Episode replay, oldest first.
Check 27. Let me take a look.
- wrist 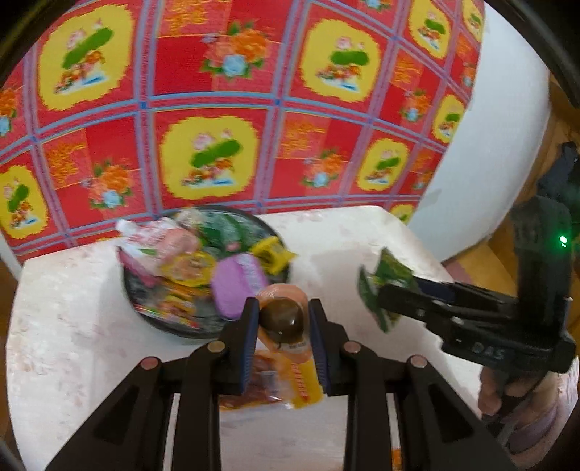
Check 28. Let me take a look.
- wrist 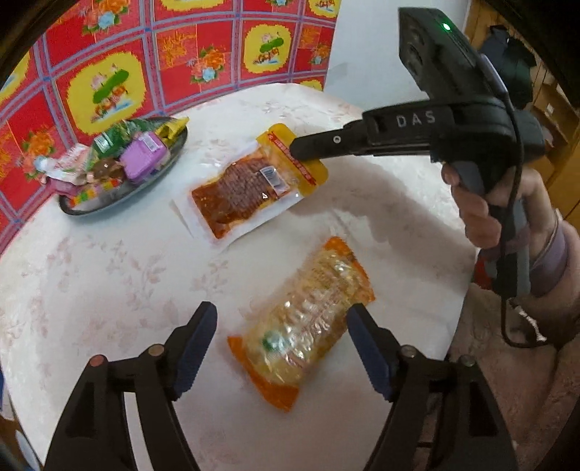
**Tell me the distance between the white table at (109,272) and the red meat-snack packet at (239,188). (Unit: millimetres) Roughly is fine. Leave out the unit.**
125

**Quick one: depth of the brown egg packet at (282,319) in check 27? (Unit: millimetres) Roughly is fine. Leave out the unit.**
117

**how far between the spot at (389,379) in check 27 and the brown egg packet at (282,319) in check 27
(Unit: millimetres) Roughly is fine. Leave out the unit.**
67

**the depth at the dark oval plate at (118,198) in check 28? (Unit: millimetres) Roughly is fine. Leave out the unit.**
149

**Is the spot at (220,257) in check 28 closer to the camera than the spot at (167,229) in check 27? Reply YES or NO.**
YES.

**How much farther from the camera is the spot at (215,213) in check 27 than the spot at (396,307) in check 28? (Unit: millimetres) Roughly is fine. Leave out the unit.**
132

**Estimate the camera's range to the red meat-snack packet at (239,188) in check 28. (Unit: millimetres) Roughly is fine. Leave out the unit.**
163

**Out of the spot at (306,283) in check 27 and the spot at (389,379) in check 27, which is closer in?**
spot at (389,379) in check 27

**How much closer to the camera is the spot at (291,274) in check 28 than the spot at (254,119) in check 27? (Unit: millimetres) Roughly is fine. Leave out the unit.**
71

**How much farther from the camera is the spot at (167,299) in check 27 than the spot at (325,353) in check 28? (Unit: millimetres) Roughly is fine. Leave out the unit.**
46

